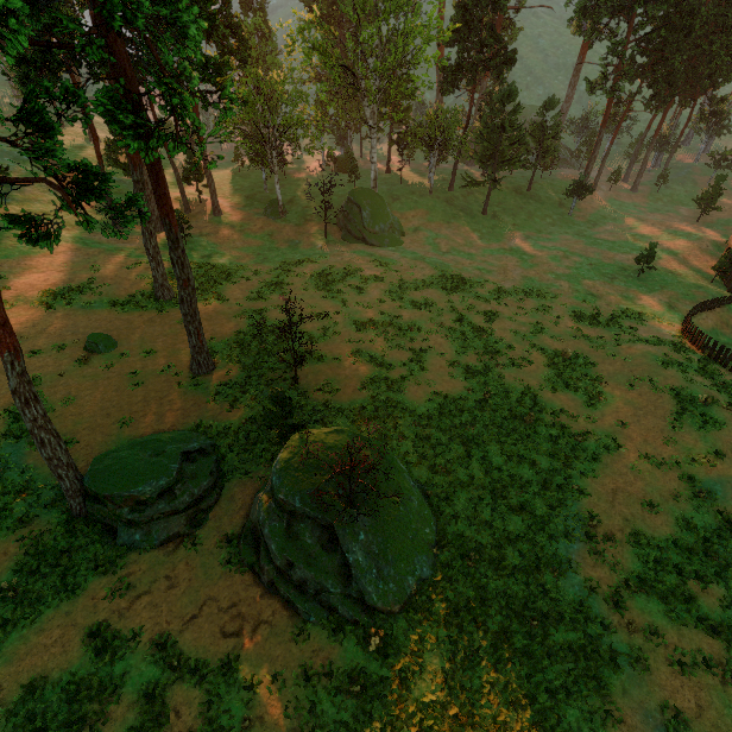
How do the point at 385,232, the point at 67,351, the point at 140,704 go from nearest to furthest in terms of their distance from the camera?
the point at 140,704 < the point at 67,351 < the point at 385,232

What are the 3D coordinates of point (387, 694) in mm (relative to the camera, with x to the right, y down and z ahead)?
(697, 10344, 12085)

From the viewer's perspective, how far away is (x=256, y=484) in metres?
17.5

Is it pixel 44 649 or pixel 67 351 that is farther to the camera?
pixel 67 351

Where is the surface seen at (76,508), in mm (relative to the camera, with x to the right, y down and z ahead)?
(-11772, 5765, 15651)

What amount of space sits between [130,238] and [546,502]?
41524 millimetres

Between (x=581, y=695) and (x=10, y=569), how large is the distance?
20.1 meters

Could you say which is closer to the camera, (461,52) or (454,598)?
(454,598)

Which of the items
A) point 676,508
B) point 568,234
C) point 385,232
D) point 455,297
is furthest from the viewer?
point 568,234

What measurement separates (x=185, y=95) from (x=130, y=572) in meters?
16.5

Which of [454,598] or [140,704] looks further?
[454,598]

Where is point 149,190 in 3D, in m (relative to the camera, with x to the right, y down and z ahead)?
(-21.80, -17.67, 38.28)

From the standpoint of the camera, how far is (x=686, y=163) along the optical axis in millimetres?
66959

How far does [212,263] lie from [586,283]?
36300 millimetres

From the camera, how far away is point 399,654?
12894mm

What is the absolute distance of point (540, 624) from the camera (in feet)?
44.8

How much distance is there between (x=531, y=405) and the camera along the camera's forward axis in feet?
73.8

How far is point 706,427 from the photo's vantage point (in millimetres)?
19971

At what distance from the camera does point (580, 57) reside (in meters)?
59.4

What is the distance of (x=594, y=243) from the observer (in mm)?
45523

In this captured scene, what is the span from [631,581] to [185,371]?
80.0 feet

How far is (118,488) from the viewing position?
14.3 meters

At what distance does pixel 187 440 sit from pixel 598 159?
86393 millimetres
